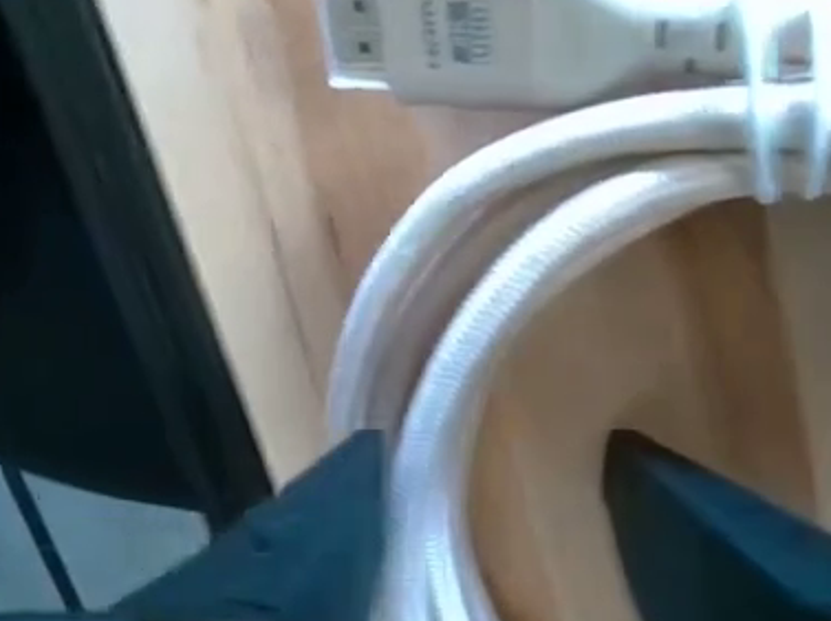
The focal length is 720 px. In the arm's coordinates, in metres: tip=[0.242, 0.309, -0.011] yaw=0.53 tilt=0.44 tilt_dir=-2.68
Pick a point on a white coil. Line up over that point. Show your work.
White coil: at (437, 443)
Spot straight below the gripper: (509, 453)
Offset right in the image ≈ -0.003 m
Offset up in the image ≈ 0.011 m
Image right, in the arm's axes = (cos(yaw), sin(yaw)) = (cos(0.53), sin(0.53)) = (0.863, 0.506)
Image up, in the arm's axes = (-sin(yaw), cos(yaw)) = (-0.506, 0.863)
Move = offset right × image right + offset up × image up = -0.003 × (0.863, 0.506) + 0.011 × (-0.506, 0.863) = (-0.008, 0.008) m
Target = tip + move = (0.242, 0.309) + (-0.008, 0.008) = (0.234, 0.317) m
Distance to move = √((-0.008)² + 0.008²) = 0.011 m
Already lined up (within 0.02 m)? 0.011 < 0.02, so yes
